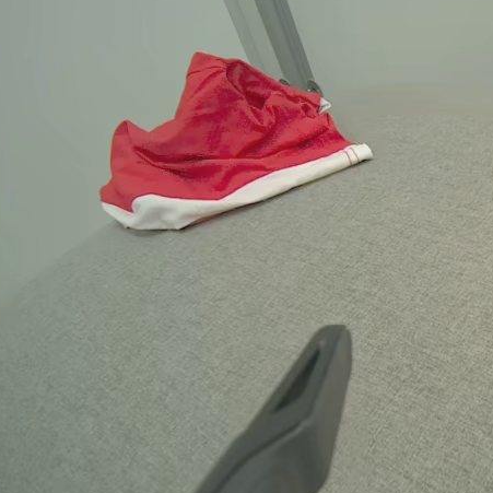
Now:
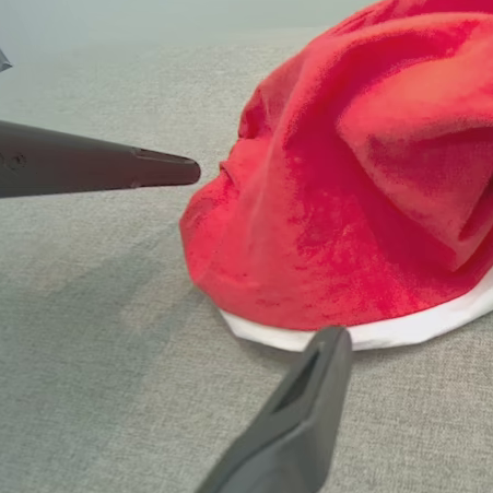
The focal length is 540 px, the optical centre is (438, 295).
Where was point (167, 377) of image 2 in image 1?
out of view
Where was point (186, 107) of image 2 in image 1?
out of view
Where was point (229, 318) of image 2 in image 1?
out of view
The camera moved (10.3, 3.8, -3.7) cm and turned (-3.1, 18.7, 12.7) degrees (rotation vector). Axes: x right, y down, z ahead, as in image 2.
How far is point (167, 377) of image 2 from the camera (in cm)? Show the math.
Same point in image 1: out of view, so can't triangulate
Depth by eye ≈ 22.2 cm
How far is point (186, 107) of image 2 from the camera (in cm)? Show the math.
Same point in image 1: out of view, so can't triangulate
Depth by eye ≈ 36.6 cm
